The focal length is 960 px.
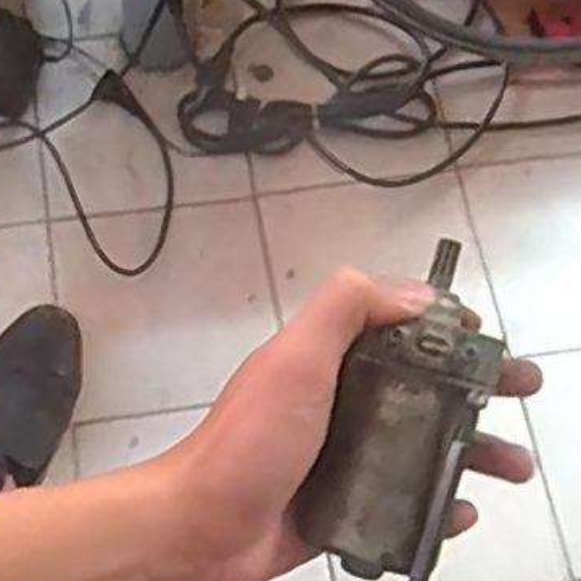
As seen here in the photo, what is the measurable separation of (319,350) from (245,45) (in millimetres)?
693

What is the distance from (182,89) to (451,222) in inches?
11.29

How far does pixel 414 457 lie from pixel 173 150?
0.635 m

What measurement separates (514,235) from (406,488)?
24.80 inches

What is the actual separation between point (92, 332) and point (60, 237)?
101mm

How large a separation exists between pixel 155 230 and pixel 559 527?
43.9 cm

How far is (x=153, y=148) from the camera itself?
0.917 meters

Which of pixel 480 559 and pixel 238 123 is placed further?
pixel 238 123

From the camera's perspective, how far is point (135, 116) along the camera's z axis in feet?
3.025

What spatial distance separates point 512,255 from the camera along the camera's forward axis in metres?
0.920

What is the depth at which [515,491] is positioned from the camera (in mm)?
825

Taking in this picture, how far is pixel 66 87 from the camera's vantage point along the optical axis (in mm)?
931

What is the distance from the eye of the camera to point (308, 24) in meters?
0.963

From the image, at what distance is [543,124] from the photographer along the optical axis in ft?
3.138

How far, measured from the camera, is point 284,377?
1.007 ft

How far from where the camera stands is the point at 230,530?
315mm

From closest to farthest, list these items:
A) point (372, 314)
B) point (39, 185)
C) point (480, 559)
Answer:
point (372, 314) → point (480, 559) → point (39, 185)

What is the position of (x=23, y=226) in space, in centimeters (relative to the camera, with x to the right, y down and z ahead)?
(-24.7, -5.9, 86.8)

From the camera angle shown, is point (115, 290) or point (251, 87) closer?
point (115, 290)

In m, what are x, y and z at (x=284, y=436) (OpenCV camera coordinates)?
(-0.002, 0.047, 0.308)

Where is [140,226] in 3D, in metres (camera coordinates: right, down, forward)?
(-0.140, -0.060, 0.884)

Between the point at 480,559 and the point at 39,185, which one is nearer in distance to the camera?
the point at 480,559

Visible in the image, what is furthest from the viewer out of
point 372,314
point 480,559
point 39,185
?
point 39,185
